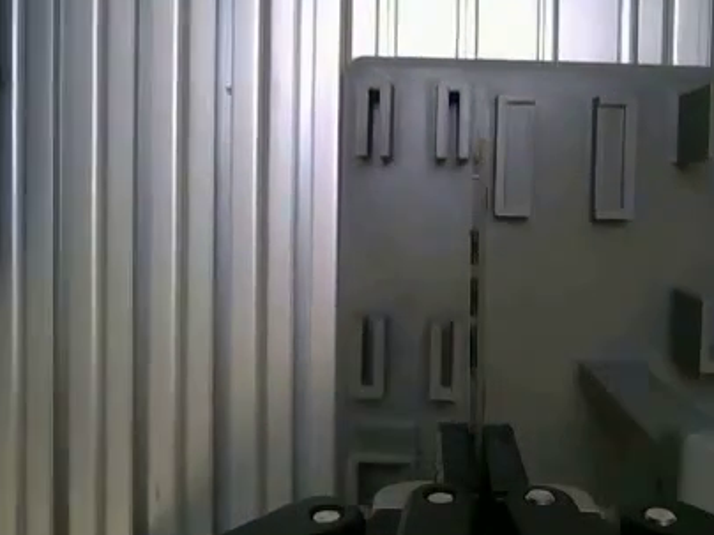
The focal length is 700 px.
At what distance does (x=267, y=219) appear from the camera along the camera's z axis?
34.6 cm

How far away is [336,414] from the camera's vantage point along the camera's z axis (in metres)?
0.345

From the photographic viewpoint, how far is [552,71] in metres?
0.321

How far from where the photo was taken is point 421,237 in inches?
13.07

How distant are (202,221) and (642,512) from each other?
11.03 inches

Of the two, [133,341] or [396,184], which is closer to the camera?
[396,184]

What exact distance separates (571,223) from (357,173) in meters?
0.105

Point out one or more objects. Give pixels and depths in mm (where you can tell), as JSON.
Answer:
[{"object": "holder plate", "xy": [564, 278], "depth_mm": 327}, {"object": "ram", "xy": [476, 302]}]

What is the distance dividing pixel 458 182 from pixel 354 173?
50 millimetres

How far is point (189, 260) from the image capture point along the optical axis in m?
0.350

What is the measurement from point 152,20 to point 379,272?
6.55 inches

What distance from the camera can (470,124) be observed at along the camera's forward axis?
0.323 metres

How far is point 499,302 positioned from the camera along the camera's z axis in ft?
1.086

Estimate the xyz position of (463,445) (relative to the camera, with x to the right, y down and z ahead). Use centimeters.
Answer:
(2.1, 3.5, 13.8)

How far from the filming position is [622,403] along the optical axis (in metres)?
0.259

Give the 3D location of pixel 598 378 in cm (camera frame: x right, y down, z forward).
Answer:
(10.6, 4.9, 29.8)

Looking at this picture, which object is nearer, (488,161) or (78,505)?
(488,161)
